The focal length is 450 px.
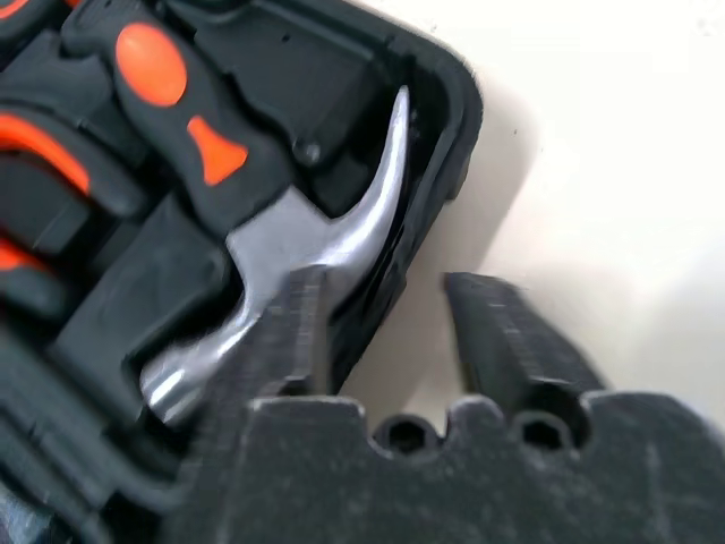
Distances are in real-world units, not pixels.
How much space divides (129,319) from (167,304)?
0.011 meters

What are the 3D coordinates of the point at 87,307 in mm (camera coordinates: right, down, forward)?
(-73, 10, 121)

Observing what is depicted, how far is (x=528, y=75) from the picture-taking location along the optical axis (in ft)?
0.435

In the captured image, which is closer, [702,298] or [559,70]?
[702,298]

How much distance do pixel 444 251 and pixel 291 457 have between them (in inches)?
3.40

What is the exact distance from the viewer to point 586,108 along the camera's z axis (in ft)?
0.421

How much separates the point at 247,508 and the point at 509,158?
11.4 centimetres

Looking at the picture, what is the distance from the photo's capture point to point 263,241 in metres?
0.115

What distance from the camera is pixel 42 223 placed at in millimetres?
132

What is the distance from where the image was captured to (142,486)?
10.1cm

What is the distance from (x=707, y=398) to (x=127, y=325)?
0.145 meters

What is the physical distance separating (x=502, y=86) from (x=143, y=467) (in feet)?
0.462

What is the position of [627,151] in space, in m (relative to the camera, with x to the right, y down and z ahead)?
(0.075, -0.033, 0.124)

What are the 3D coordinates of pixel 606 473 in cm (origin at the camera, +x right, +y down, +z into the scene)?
(2.6, 2.1, 4.7)

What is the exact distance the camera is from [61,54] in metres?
0.149

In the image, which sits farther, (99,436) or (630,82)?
(630,82)

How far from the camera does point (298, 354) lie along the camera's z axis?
0.067 m

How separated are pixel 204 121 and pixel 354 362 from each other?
79mm

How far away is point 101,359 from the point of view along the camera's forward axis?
11.6 cm

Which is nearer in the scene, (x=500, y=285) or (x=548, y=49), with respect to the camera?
(x=500, y=285)

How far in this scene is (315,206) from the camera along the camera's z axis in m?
0.116
